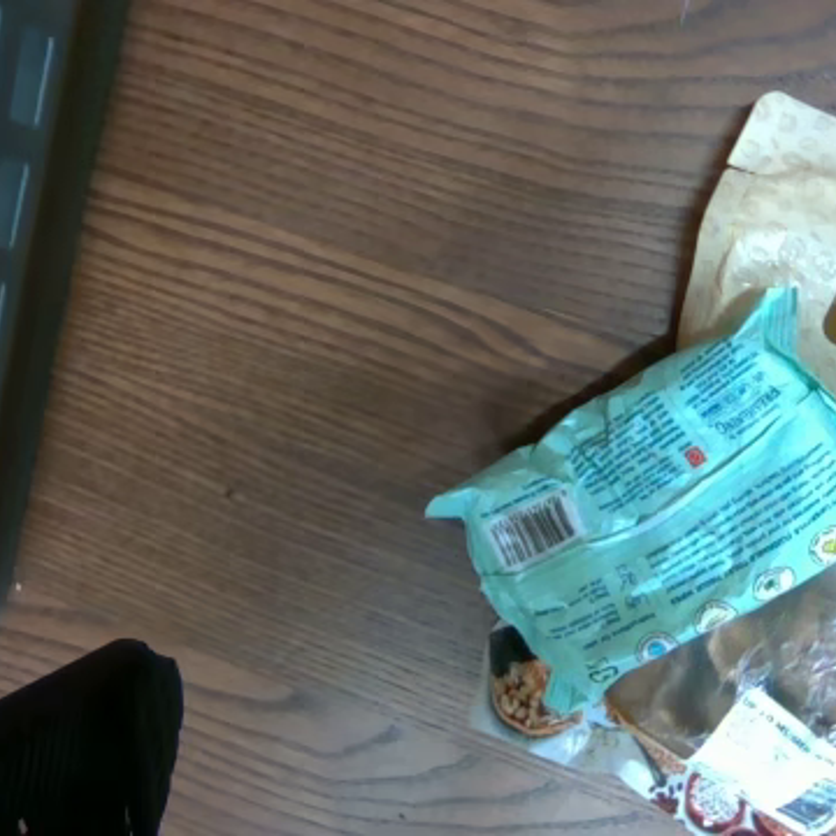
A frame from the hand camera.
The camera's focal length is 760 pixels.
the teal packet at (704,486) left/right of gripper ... right
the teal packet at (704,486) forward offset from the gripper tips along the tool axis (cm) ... 11.4
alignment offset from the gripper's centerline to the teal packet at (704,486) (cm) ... right by 5.0, down by 3.9
